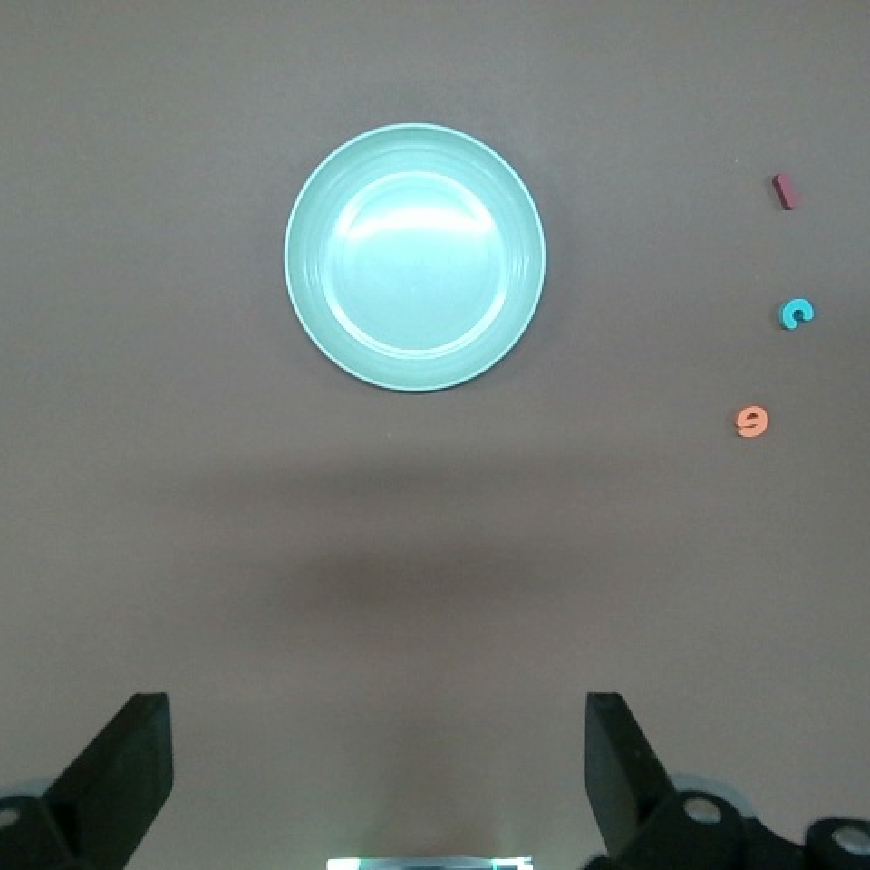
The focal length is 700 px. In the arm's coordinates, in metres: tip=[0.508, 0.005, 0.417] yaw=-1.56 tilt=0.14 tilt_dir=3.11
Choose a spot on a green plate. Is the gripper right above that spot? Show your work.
Green plate: at (415, 254)
Where the gripper would land: (413, 403)
Gap right in the image ~ 0.005 m
Gap up in the image ~ 0.117 m
Image right, in the arm's axes = (cos(yaw), sin(yaw)) = (cos(-1.56), sin(-1.56)) = (0.011, -1.000)
Image up, in the arm's axes = (-sin(yaw), cos(yaw)) = (1.000, 0.011)
Move = gap right * image right + gap up * image up = 0.005 * (0.011, -1.000) + 0.117 * (1.000, 0.011) = (0.117, -0.004) m
Goal = tip + move = (0.508, 0.005) + (0.117, -0.004) = (0.625, 0.001) m
Distance to move = sqrt(0.117**2 + (-0.004)**2) = 0.117 m
Lined up (within 0.02 m)? 0.117 >= 0.02, so no
